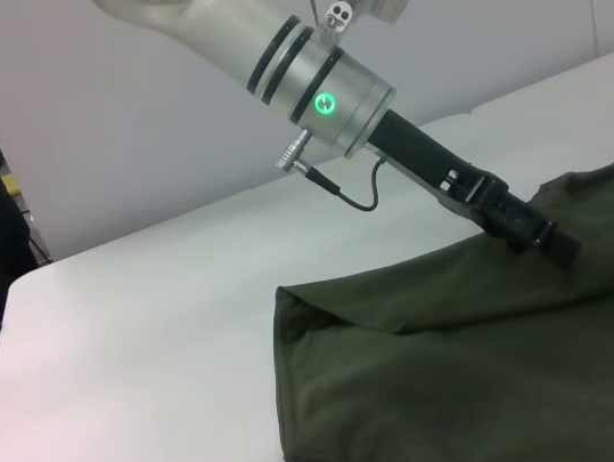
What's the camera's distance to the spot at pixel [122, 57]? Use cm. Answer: Around 80.0 centimeters
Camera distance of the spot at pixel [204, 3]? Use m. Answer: Around 0.470 meters
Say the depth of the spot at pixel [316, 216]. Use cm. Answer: Around 72.4 centimeters
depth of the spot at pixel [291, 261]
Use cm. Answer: Around 63.9 centimeters
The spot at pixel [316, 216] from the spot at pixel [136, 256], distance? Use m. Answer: Around 0.203 meters
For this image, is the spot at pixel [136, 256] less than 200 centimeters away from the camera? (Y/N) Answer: Y
